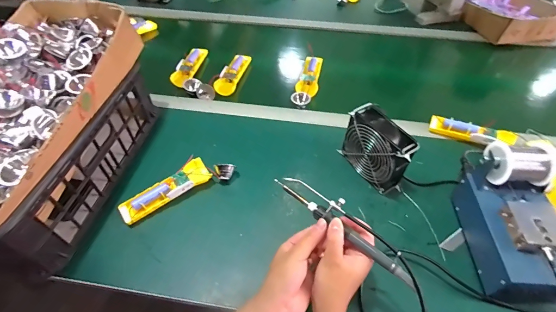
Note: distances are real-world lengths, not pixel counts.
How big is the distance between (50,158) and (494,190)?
66.4 centimetres

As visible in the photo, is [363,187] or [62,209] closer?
[62,209]

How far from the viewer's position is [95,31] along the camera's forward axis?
1.819 ft

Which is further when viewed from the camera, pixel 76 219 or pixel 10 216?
pixel 76 219

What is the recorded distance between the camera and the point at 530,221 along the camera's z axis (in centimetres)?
42.4

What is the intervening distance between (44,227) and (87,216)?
8.5 centimetres

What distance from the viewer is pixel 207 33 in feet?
4.848

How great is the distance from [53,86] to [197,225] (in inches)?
12.81

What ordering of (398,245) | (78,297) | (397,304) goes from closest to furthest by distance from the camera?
(397,304)
(398,245)
(78,297)

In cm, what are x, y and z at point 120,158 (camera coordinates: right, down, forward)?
(-30.6, 0.5, 59.5)

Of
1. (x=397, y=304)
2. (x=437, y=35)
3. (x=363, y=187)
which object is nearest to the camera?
(x=397, y=304)

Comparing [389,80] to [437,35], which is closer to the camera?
[437,35]

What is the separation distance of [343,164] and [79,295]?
3.405ft

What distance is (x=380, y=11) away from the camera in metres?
1.072

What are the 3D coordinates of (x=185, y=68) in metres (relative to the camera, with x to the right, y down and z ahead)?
(-0.237, -0.223, 0.782)

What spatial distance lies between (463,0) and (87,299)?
5.109ft

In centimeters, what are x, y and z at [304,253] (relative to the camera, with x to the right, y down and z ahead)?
(3.2, 11.8, 37.3)

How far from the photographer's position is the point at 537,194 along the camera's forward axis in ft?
1.569

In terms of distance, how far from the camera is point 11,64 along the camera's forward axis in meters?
0.509

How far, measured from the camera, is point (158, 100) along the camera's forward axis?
0.696 m

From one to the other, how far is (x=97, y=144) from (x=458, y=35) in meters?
1.009

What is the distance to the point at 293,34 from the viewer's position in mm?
1355

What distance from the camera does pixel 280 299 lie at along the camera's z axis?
1.142 feet
